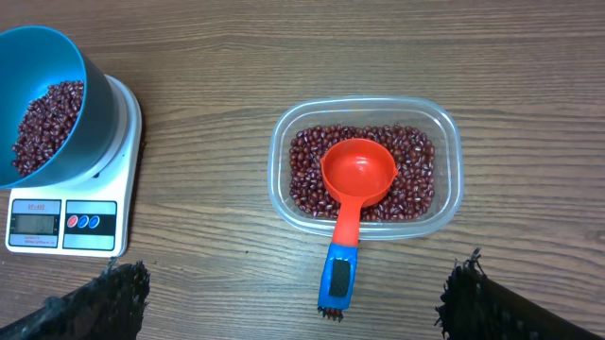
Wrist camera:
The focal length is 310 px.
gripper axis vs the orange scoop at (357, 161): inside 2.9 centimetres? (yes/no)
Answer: no
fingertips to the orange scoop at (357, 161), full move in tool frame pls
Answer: 5.5 centimetres right, 4.6 centimetres down and 20.1 centimetres forward
